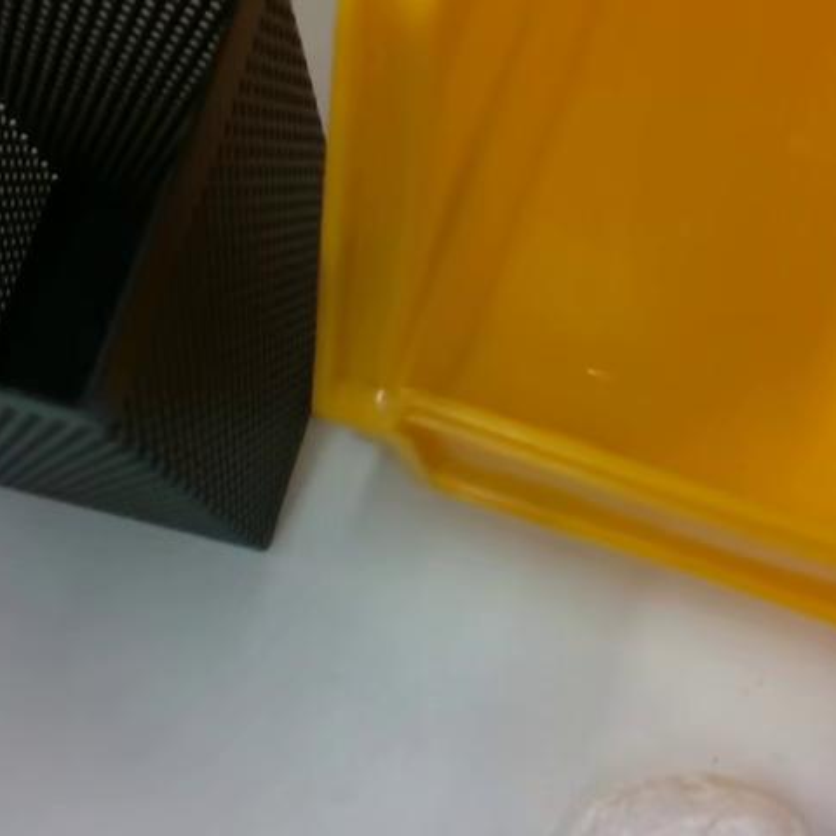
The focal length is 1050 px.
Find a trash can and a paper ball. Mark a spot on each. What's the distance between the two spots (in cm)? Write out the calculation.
Trash can: at (655, 262), depth ~ 23.9 cm
Paper ball: at (681, 810), depth ~ 20.8 cm
Offset across the image ~ 11.2 cm
Depth offset = 23.9 - 20.8 = 3.1 cm
Total distance = sqrt(offset across the image**2 + depth offset**2) = sqrt(11.2**2 + 3.1**2) = 11.6 cm
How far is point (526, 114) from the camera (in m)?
0.231
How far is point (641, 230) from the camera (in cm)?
24.1
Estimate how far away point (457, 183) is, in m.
0.168
